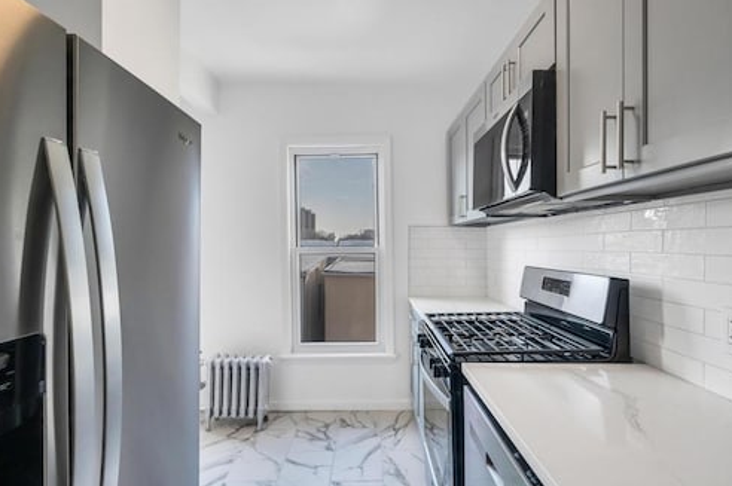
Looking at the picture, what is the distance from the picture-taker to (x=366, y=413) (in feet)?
11.2

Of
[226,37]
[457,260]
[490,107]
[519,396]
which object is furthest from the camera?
[457,260]

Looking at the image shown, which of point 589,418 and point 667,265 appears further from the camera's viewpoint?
point 667,265

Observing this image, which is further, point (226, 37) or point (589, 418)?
point (226, 37)

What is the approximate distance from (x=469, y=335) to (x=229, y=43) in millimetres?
2268

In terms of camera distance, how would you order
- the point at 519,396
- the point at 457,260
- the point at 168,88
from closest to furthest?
the point at 519,396
the point at 168,88
the point at 457,260

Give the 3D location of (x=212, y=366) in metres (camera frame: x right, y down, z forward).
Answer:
(-1.14, 0.92, 3.28)

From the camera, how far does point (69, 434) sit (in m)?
0.70

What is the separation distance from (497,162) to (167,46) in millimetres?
1507

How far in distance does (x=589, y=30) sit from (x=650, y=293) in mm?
863

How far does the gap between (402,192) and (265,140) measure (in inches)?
45.3

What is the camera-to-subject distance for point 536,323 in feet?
7.09

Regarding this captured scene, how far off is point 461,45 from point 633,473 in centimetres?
261

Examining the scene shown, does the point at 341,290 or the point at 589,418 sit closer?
the point at 589,418

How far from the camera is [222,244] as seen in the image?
11.5ft

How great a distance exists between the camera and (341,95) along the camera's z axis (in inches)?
136

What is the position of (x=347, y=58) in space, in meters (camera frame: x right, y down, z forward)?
(-0.12, -1.25, 2.98)

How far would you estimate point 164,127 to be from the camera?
3.67 feet

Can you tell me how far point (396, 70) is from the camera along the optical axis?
3.17m

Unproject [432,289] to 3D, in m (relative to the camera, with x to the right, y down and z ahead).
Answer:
(0.53, 0.36, 3.47)

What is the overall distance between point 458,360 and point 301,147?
8.01 ft

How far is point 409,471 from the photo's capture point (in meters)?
2.53

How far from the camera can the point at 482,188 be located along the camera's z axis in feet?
7.44
